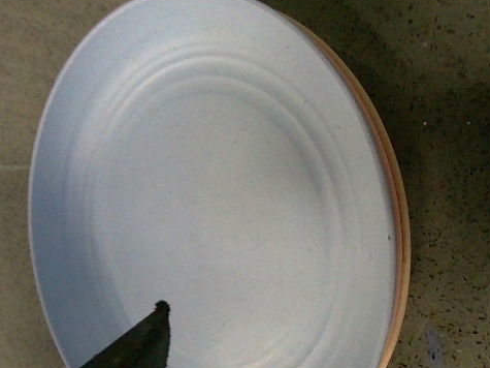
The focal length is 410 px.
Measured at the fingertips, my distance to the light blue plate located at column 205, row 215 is 0.117 metres.
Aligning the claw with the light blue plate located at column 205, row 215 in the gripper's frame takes 0.053 metres to the left and 0.025 metres down.
